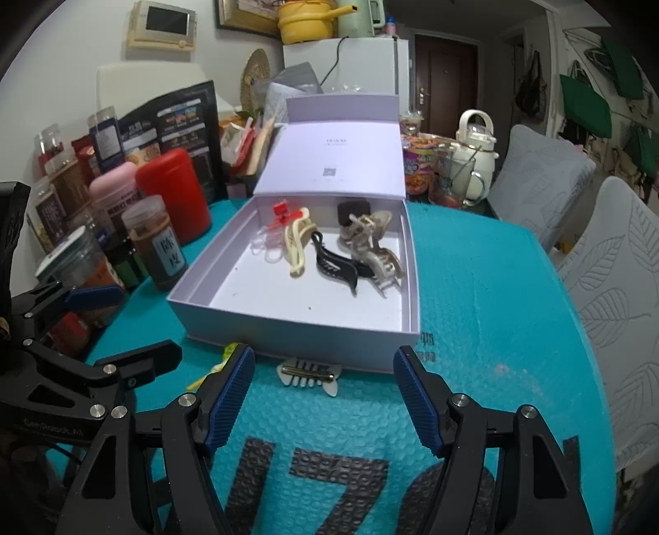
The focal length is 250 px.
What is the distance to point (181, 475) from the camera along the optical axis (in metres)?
0.042

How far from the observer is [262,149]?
0.426 m

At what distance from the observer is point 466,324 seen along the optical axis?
0.230 meters

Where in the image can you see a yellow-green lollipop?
(229,351)

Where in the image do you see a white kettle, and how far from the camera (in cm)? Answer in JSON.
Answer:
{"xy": [473, 164], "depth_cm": 35.2}

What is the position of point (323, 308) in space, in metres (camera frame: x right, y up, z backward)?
(0.000, -0.028, -0.260)

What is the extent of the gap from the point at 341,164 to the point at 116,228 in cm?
39.1

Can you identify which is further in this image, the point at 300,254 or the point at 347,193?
the point at 347,193

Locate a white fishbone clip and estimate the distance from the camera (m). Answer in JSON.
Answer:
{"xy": [309, 372], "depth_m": 0.204}

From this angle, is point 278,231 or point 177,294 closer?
point 177,294

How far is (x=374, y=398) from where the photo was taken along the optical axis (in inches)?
7.34

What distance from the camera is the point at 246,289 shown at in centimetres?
28.8

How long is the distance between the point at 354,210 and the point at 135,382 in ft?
0.941

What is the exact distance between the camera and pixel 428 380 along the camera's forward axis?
0.085 metres

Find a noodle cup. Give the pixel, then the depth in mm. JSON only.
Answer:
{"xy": [416, 173], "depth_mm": 444}

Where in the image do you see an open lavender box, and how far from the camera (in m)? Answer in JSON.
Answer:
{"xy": [288, 329], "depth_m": 0.187}

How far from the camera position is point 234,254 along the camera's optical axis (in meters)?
0.320

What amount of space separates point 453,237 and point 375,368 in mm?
242

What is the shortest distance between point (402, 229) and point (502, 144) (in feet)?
10.071

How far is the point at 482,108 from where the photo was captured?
2.343 metres

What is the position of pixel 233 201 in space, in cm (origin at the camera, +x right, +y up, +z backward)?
(-17.6, 15.4, -45.5)
